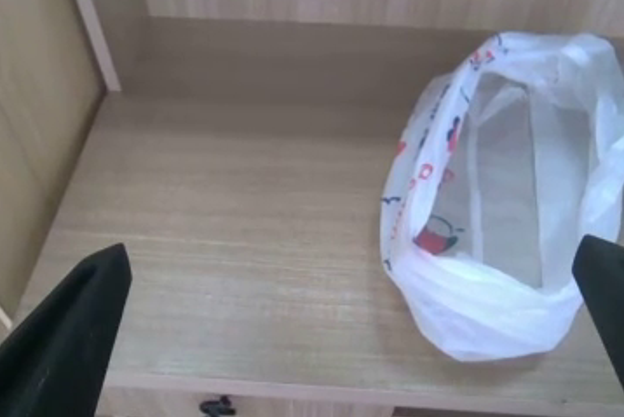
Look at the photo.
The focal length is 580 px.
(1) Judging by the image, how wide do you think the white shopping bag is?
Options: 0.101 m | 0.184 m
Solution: 0.184 m
